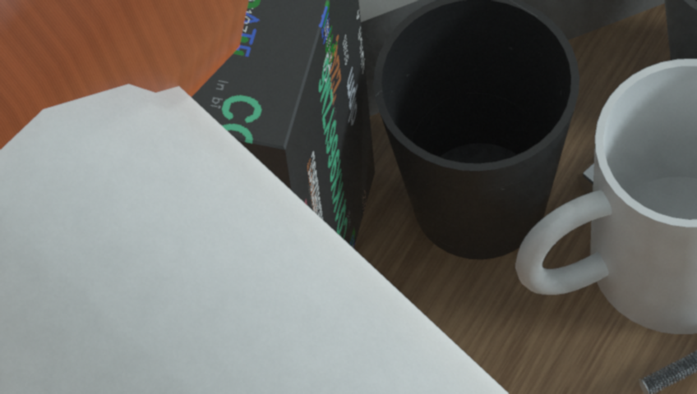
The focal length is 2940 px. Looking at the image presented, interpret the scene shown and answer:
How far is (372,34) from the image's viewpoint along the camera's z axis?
45.32 inches

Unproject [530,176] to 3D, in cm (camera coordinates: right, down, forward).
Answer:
(6.8, -0.8, 110.2)

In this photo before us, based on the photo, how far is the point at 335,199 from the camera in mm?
1110

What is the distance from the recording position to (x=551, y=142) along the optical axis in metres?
1.086

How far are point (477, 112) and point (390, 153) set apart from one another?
44mm

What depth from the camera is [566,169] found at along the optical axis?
1189 millimetres

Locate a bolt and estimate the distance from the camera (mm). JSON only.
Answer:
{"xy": [669, 374], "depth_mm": 1131}

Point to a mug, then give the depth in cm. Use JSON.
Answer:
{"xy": [623, 231], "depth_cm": 109.7}

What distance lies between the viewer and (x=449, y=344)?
523 millimetres

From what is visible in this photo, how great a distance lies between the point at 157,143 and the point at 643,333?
0.678m

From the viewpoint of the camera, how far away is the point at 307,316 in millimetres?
496

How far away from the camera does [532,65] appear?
1135 millimetres

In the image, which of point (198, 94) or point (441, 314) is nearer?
point (198, 94)

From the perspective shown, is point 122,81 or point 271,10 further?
point 271,10

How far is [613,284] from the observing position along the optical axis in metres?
1.144

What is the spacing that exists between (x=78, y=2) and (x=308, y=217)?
0.203 ft

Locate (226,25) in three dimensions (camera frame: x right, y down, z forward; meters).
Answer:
(-0.021, -0.030, 0.514)

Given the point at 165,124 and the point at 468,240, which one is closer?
the point at 165,124
